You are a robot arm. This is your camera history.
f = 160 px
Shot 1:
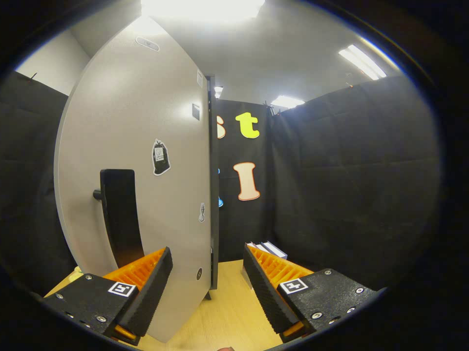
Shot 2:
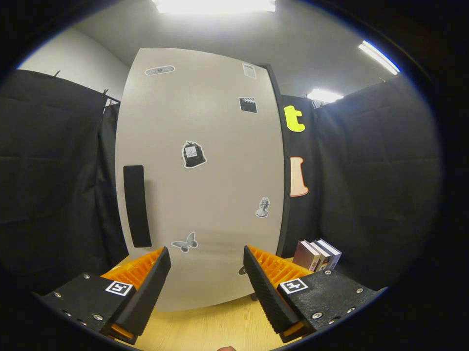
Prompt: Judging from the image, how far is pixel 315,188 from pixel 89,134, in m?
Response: 1.76

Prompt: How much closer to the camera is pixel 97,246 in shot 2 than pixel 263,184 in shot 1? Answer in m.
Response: 0.62

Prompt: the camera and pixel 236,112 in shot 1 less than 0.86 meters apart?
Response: no

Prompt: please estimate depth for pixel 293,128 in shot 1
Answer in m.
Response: 1.15

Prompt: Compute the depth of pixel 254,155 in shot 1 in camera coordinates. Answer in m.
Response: 1.29

